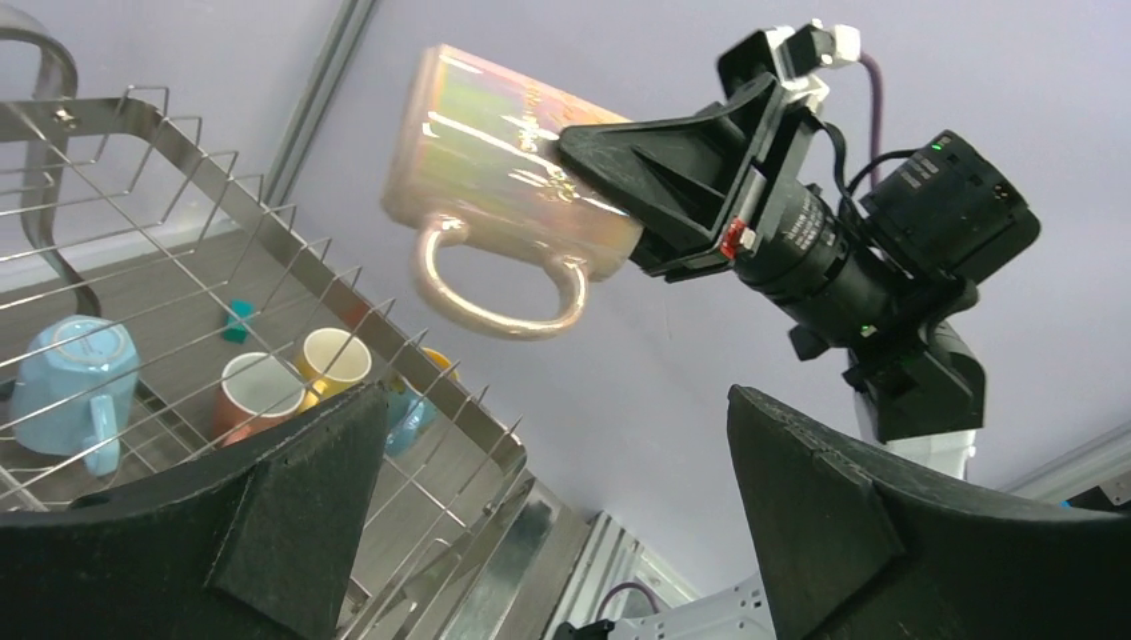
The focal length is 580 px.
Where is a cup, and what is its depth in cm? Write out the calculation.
Position in the image: (260, 396)
Endpoints: (216, 408), (295, 373)
Size in the image = sqrt((295 - 216)^2 + (408 - 373)^2) = 86 px
Actual size: about 8.6 cm
Depth = focal length * actual size / size in the image = 580 * 8.6 / 86 = 58.0 cm
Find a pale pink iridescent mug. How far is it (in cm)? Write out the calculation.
Position in the image: (480, 192)
Endpoints: (462, 324), (554, 88)
Size in the image = sqrt((554 - 462)^2 + (324 - 88)^2) = 253 px
Actual size: about 11.3 cm
Depth = focal length * actual size / size in the image = 580 * 11.3 / 253 = 25.9 cm
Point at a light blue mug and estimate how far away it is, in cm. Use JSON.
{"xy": [84, 354], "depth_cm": 45.8}
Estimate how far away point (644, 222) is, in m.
0.264
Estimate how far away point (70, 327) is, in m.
0.465
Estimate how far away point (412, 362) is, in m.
0.382
